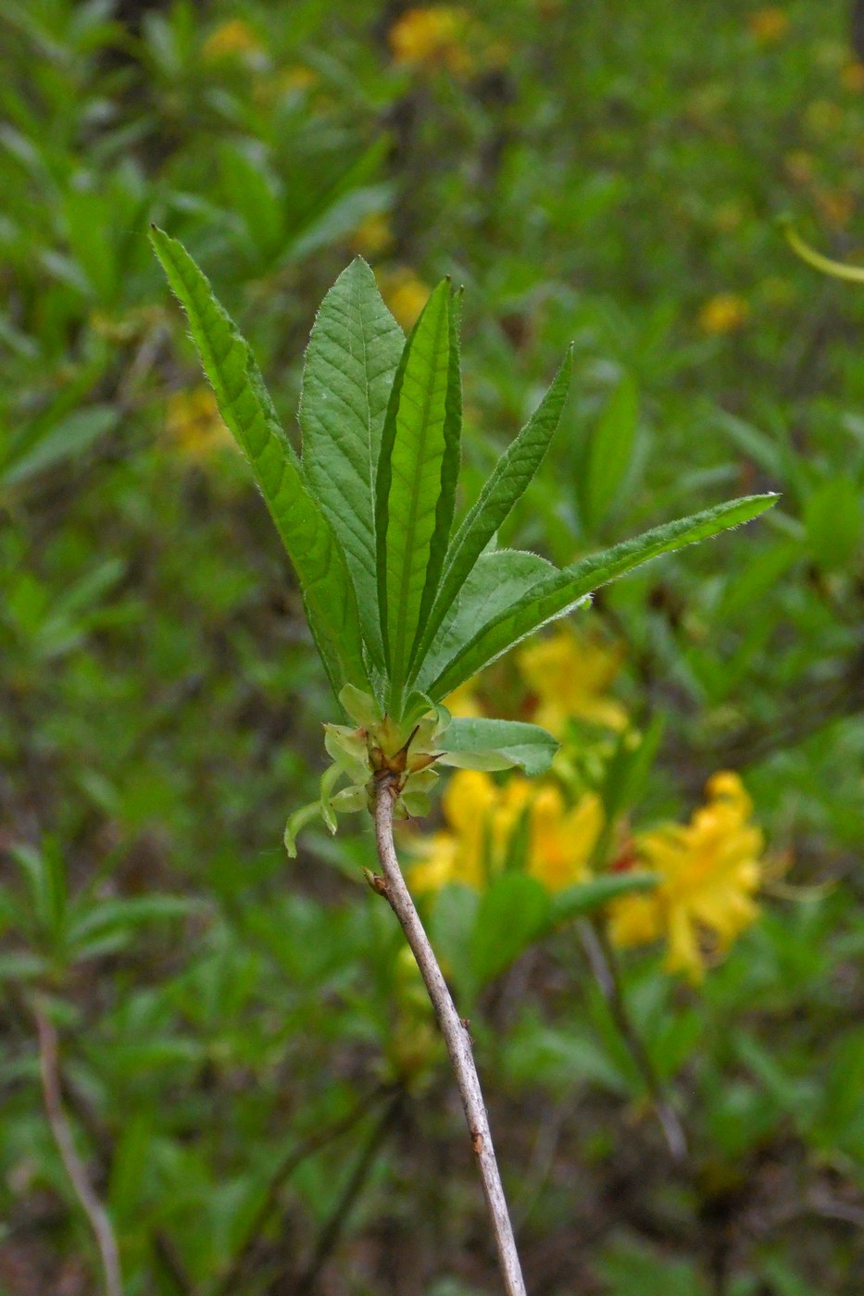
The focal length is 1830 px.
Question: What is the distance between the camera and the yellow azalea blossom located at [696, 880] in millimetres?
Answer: 391 mm.

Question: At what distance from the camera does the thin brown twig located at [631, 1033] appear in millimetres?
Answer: 368 mm.

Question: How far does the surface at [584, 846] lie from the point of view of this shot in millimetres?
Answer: 335 mm.

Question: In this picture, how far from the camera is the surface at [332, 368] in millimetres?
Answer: 196 mm.

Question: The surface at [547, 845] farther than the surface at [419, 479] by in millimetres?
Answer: 154 mm.

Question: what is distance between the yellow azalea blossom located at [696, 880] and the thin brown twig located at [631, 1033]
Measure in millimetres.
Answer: 40 mm.

